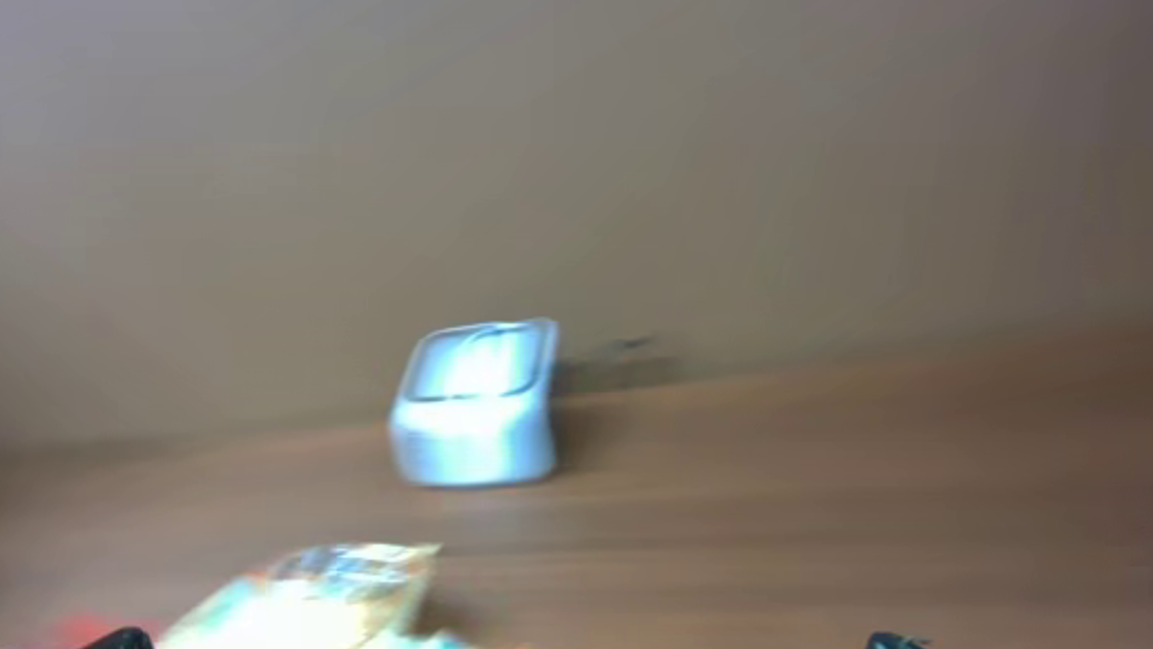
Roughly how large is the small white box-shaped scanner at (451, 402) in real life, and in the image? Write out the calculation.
Actual span ≈ 12.1 cm
Edges: (395, 402), (549, 402)
Span in pixels = 549 - 395 = 154 px
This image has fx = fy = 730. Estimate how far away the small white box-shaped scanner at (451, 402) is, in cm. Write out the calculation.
Distance from the camera = focal length × actual span / span in pixels = 730 × 12.1 / 154 = 57.4 cm
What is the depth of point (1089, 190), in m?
0.48
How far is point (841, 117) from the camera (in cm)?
51.2
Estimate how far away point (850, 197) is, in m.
0.53
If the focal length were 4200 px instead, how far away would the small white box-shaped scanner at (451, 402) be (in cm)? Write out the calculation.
Distance from the camera = focal length × actual span / span in pixels = 4200 × 12.1 / 154 = 330.0 cm
